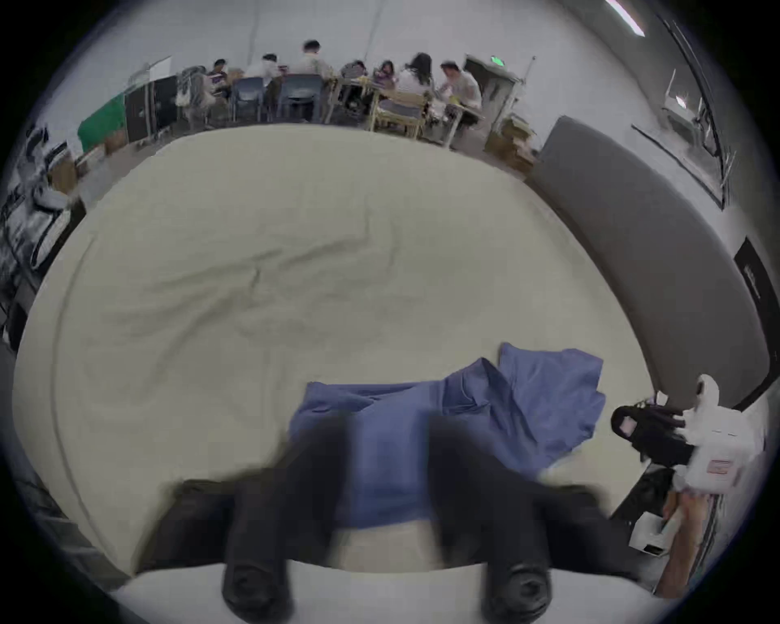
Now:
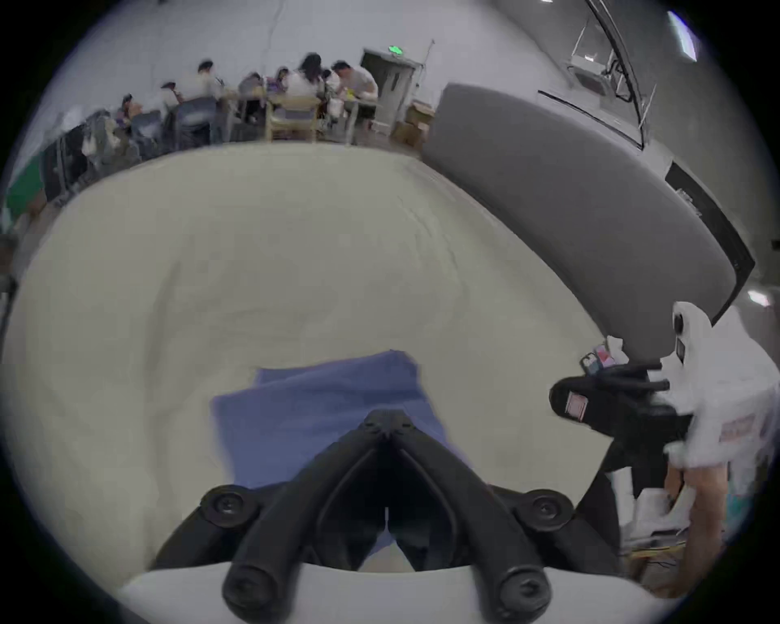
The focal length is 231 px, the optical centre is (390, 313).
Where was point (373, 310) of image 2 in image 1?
[509, 326]
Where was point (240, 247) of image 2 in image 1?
[393, 236]
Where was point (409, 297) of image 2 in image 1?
[533, 321]
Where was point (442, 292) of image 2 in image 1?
[555, 323]
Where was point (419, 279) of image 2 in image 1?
[539, 307]
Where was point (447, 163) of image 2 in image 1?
[553, 193]
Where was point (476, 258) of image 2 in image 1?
[577, 297]
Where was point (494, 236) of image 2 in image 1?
[590, 278]
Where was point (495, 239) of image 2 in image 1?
[590, 281]
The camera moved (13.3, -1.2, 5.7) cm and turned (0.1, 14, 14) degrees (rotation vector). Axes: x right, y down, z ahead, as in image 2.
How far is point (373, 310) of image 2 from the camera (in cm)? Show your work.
Same point in image 1: (509, 326)
Lens distortion: too large to triangulate
Depth ~ 33.3 cm
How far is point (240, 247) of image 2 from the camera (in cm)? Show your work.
Same point in image 1: (393, 236)
Lens distortion: too large to triangulate
Depth ~ 33.5 cm
